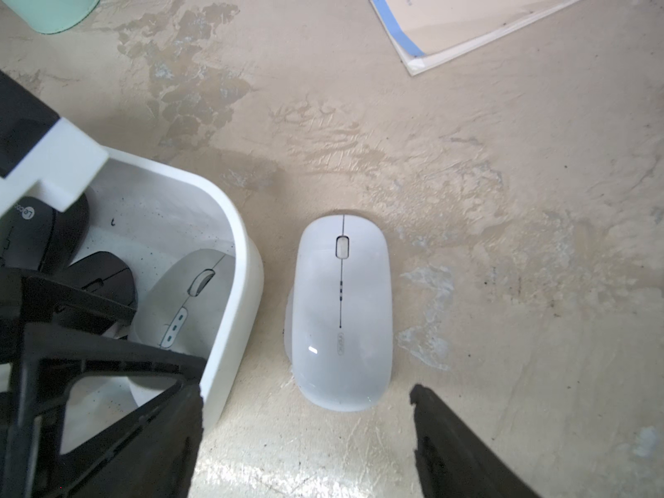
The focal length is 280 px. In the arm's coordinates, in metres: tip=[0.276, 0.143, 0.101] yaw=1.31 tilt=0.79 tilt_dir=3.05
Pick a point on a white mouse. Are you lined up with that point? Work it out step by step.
White mouse: pixel (338, 320)
Spot straight below the gripper: (326, 382)
Error right in the image ~ 0.006 m
Error up in the image ~ 0.031 m
Image right, in the arm's axes = (cos(yaw), sin(yaw)) = (cos(1.31), sin(1.31)) = (0.258, 0.966)
Image up, in the arm's axes = (-sin(yaw), cos(yaw)) = (-0.966, 0.258)
Move = error right * image right + error up * image up = 0.006 * (0.258, 0.966) + 0.031 * (-0.966, 0.258) = (-0.028, 0.014) m
Target = tip + move = (0.276, 0.143) + (-0.028, 0.014) = (0.248, 0.157) m
Distance to move = sqrt((-0.028)**2 + 0.014**2) = 0.031 m
Lined up (within 0.02 m)? 0.031 >= 0.02, so no
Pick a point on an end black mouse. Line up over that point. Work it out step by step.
End black mouse: pixel (39, 235)
Spot straight below the gripper: (326, 382)
Error right in the image ~ -0.202 m
Error up in the image ~ 0.086 m
Image right, in the arm's axes = (cos(yaw), sin(yaw)) = (cos(1.31), sin(1.31)) = (0.258, 0.966)
Image up, in the arm's axes = (-sin(yaw), cos(yaw)) = (-0.966, 0.258)
Move = error right * image right + error up * image up = -0.202 * (0.258, 0.966) + 0.086 * (-0.966, 0.258) = (-0.135, -0.173) m
Target = tip + move = (0.276, 0.143) + (-0.135, -0.173) = (0.141, -0.030) m
Distance to move = sqrt((-0.135)**2 + (-0.173)**2) = 0.219 m
Lined up before moving (within 0.02 m)? 0.219 >= 0.02, so no
